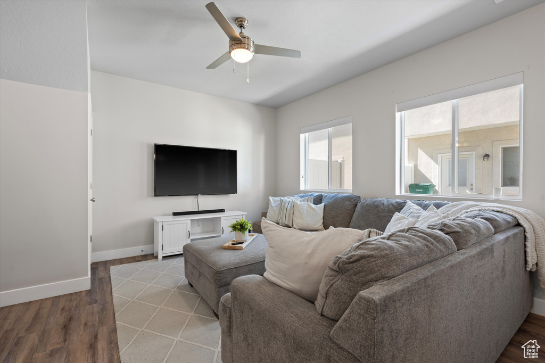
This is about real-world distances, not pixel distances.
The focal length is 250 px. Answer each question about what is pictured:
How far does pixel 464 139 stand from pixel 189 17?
305 cm

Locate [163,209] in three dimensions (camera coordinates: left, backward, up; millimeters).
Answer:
(1731, -4020, -453)

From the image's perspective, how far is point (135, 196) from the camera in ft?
12.4

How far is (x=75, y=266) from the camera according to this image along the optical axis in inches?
98.4

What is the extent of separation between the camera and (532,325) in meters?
1.97

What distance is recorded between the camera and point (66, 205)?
2.46 m

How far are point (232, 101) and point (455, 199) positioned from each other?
149 inches

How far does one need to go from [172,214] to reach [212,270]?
231 centimetres

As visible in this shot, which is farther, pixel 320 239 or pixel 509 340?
pixel 509 340

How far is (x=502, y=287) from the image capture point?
1.43m

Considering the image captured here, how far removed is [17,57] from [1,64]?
14 centimetres

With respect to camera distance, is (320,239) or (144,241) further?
(144,241)

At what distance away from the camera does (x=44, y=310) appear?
7.14 ft

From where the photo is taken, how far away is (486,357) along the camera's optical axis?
1324 millimetres

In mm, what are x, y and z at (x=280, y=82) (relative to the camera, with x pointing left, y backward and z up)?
(-127, -3904, 1525)

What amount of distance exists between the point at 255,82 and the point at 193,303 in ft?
10.2

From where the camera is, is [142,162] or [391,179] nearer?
[391,179]

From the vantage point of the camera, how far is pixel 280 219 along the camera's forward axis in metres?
3.70

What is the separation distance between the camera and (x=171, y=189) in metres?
4.00

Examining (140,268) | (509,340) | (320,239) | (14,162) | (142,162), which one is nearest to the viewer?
(320,239)

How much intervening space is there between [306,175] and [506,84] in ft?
9.71

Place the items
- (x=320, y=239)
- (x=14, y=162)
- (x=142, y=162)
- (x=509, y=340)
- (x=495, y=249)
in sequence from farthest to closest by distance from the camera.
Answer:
(x=142, y=162)
(x=14, y=162)
(x=509, y=340)
(x=495, y=249)
(x=320, y=239)

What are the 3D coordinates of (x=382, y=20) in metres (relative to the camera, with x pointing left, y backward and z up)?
(-1.04, -2.38, 1.52)
